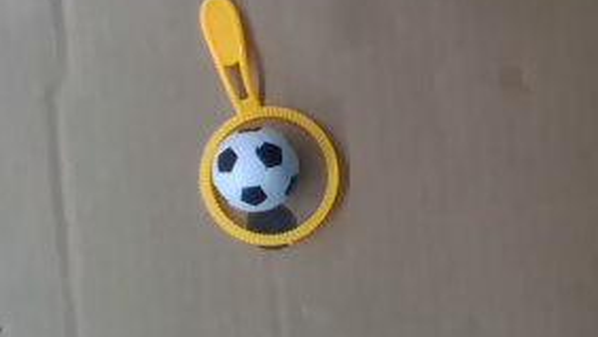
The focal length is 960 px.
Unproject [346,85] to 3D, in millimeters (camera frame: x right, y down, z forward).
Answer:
(20, -36, 415)

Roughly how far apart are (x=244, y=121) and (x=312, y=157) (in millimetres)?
33

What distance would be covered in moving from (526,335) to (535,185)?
0.065m

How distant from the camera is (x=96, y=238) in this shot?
433 mm

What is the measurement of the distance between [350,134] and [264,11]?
0.065 m

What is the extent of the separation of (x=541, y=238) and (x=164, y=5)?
0.630 ft

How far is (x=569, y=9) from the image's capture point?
400mm

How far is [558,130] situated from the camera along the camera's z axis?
1.324 ft

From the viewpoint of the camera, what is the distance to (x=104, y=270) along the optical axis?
0.434m

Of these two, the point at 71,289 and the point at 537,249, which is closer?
the point at 537,249

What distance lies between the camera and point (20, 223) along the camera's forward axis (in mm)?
437

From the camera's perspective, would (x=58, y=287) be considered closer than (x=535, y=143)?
No

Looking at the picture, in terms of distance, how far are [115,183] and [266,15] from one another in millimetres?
97

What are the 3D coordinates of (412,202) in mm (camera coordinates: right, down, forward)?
(49, 15, 414)

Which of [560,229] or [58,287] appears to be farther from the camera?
[58,287]

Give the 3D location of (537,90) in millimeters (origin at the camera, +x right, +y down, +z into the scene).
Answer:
(103, -34, 404)

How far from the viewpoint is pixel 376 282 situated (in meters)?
0.418

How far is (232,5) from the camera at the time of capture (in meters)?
0.418

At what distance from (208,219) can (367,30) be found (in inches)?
4.20

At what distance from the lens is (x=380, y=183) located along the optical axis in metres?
0.415

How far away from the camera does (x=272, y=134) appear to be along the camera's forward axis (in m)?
0.401
